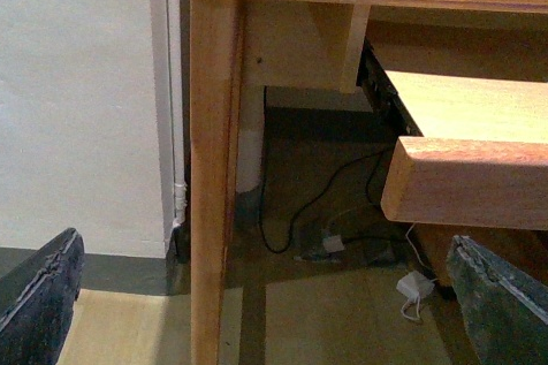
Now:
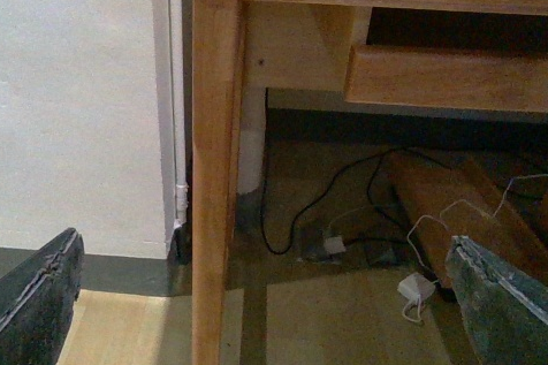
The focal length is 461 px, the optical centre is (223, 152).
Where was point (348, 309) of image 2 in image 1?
[347, 307]
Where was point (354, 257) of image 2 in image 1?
[352, 255]
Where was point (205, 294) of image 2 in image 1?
[204, 293]
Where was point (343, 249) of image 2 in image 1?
[342, 247]
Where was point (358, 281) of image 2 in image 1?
[357, 280]
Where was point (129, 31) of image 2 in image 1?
[127, 30]
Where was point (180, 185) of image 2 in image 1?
[178, 184]
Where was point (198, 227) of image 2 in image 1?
[196, 226]
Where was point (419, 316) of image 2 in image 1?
[418, 314]
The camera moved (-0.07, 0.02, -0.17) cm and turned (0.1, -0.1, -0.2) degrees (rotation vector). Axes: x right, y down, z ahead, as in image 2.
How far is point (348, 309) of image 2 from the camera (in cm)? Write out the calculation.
In image 1: (347, 307)
Lens distortion: small
With the camera's turn undone = (347, 307) rotated by (-0.1, 0.1, 0.2) degrees = (347, 308)
Disparity in x = 347 - 348 = -1 px, too small to triangulate
Depth ≈ 100.2 cm
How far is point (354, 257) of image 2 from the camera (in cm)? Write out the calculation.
In image 1: (352, 255)
Lens distortion: small
With the camera's turn undone = (352, 255) rotated by (-0.1, 0.1, 0.2) degrees = (353, 256)
Disparity in x = 353 - 354 = -1 px, too small to triangulate
Depth ≈ 114.3 cm
